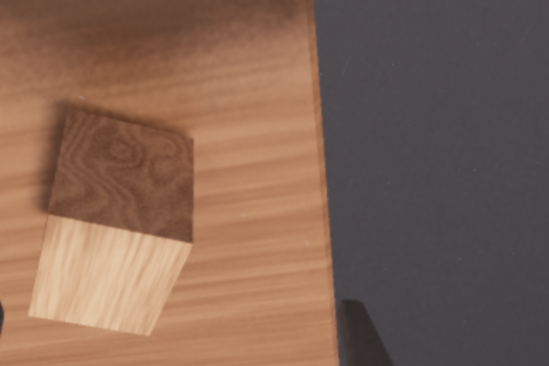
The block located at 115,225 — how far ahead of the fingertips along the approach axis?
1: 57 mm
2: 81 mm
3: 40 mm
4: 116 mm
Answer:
3
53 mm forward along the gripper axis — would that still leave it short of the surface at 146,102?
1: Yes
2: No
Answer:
1
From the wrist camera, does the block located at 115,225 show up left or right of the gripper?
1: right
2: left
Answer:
2
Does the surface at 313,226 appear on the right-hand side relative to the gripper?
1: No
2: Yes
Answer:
2
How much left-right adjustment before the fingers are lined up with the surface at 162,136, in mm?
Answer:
left: 4 mm
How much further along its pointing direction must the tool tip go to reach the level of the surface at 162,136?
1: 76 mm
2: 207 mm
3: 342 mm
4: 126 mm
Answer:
1
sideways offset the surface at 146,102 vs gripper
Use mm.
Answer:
left: 8 mm
